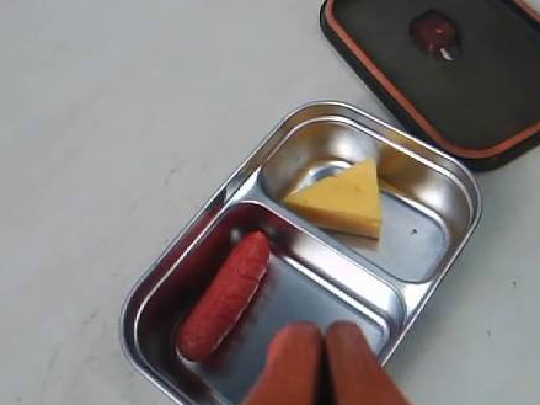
Q: Width across the sausage located at (x=234, y=286), please. In cm, please. Digits only.
A: 2.8
Q: Measure longest side of the sausage located at (x=234, y=286). In cm, please. Digits only.
A: 9.5
Q: Which sits closer to the camera, the lid located at (x=466, y=64) or the sausage located at (x=234, y=286), in this frame?
A: sausage
Q: If I drew a straight line from the sausage located at (x=234, y=286) to the lid located at (x=466, y=64), how long would it be? In cm, please. Digits only.
A: 26.7
